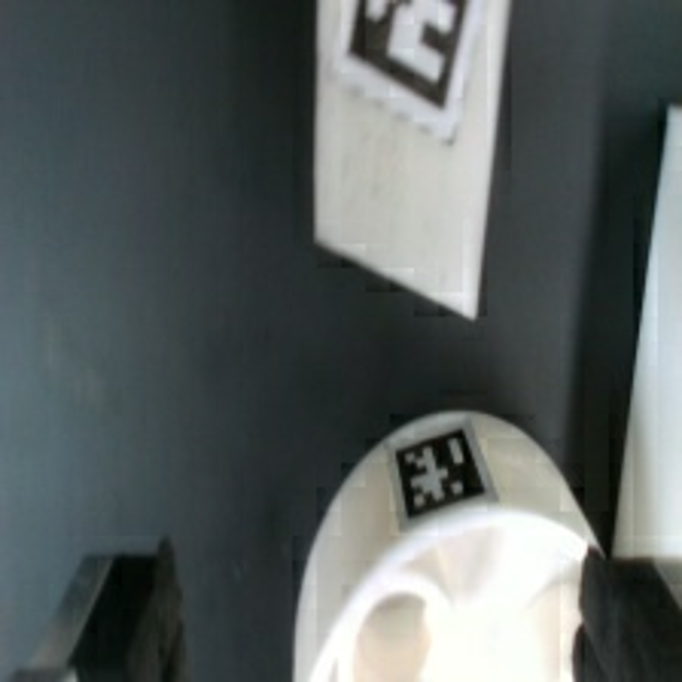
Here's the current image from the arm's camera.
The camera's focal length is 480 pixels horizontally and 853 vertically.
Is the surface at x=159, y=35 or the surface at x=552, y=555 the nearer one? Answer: the surface at x=159, y=35
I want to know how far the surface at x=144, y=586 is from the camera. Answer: approx. 7.4 cm
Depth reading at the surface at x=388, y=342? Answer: approx. 13.9 cm
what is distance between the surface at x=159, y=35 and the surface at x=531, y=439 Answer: approx. 12.2 cm
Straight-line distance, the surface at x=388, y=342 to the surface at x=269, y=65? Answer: approx. 5.4 cm
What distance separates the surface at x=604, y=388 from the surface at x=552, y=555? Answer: approx. 3.3 cm
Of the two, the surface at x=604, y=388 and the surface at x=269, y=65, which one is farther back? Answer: the surface at x=604, y=388
